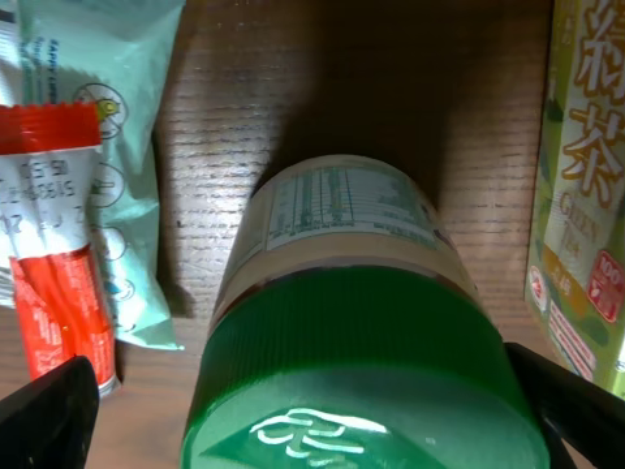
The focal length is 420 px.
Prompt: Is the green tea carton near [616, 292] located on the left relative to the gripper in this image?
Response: No.

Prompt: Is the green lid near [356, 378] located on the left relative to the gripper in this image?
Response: No.

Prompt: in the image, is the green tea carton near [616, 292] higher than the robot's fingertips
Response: Yes.

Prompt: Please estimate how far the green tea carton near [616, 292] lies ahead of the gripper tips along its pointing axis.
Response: About 9 mm.

